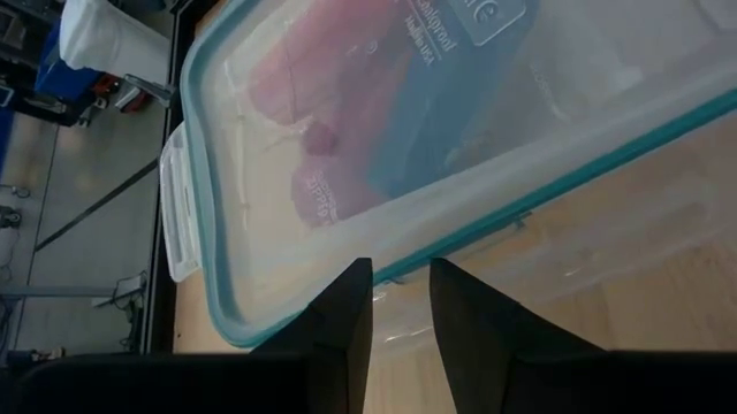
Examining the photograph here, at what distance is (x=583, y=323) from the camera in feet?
0.512

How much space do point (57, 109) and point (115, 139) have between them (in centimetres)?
78.5

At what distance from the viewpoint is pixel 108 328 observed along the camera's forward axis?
2115 mm

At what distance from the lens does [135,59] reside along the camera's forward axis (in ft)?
6.252

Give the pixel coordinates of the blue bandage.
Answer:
[455, 109]

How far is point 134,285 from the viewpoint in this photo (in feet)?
6.712

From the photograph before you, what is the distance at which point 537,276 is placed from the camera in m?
0.171

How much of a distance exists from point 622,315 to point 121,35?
7.573 feet

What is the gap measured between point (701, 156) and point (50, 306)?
370.7cm

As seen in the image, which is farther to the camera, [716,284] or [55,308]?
[55,308]

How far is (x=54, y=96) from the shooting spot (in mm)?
2622

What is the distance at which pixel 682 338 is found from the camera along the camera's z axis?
0.446 feet

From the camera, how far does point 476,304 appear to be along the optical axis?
0.248 ft

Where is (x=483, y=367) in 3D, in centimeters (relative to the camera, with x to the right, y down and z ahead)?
(2.1, 3.0, 7.1)

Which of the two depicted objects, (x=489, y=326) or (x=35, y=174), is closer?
(x=489, y=326)

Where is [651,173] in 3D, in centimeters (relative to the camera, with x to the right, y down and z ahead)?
(11.6, -1.5, 15.3)

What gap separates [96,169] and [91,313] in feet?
3.734

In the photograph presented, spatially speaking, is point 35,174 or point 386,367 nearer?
point 386,367
